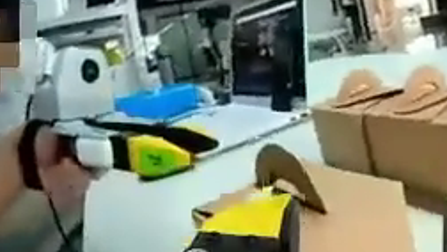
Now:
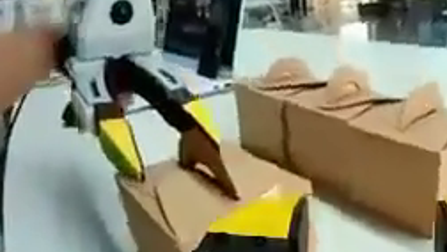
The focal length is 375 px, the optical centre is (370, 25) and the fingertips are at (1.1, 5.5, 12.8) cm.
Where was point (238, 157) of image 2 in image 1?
[326, 177]
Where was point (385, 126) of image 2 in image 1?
out of view
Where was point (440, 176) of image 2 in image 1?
out of view
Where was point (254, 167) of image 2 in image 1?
[342, 182]
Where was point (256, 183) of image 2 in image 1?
[345, 197]
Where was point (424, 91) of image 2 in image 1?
out of view
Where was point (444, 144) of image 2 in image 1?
out of view
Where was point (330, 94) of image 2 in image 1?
[408, 98]
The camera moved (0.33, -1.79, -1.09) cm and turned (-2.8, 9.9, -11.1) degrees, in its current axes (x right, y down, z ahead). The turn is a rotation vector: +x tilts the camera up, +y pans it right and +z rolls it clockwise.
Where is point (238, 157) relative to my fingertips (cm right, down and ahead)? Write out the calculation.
In image 1: (326, 177)
Lens distortion: too large to triangulate
Depth ≈ 23.7 cm
Right of the camera ≈ -9.2 cm
Down from the camera ≈ 9.1 cm
Offset = (right, down, depth) − fingertips = (-9.2, 9.1, 23.7) − (1.1, 5.5, 12.8) = (-10.3, 3.6, 10.9) cm
Between the fingers? no
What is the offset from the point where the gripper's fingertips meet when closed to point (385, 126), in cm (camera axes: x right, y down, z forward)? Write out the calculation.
In image 1: out of view, so can't triangulate
Depth ≈ 30.8 cm
Right of the camera ≈ 1.3 cm
Down from the camera ≈ 8.5 cm
Offset = (right, down, depth) − fingertips = (1.3, 8.5, 30.8) − (1.1, 5.5, 12.8) = (0.2, 3.0, 18.0) cm
Between the fingers? no
